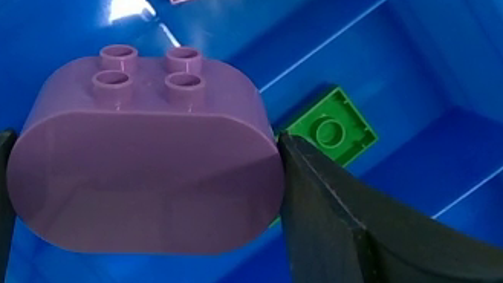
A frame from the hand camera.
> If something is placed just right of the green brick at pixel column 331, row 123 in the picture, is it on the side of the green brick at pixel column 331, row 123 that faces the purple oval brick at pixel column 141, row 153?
No
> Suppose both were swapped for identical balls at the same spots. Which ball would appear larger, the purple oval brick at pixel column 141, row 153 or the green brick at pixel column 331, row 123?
The purple oval brick
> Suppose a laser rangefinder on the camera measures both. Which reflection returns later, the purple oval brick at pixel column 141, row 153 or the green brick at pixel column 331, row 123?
The green brick
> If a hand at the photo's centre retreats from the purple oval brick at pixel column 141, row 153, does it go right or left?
Right
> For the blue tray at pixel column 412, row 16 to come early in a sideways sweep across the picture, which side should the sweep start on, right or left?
Right
